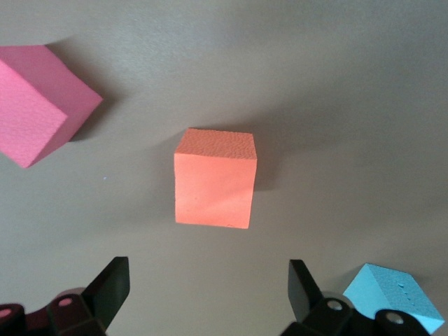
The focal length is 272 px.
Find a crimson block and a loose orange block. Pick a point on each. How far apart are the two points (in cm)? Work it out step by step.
Crimson block: pixel (35, 105), depth ≈ 18.3 cm
Loose orange block: pixel (214, 180), depth ≈ 20.3 cm
Gap in the image plane ≈ 13.2 cm
Depth gap = 20.3 − 18.3 = 2.0 cm
Straight-line distance = √(gap in the image plane² + depth gap²) = √(13.2² + 2.0²) = 13.4 cm
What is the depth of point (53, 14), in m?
0.210
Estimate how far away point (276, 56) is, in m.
0.218
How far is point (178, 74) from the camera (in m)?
0.226
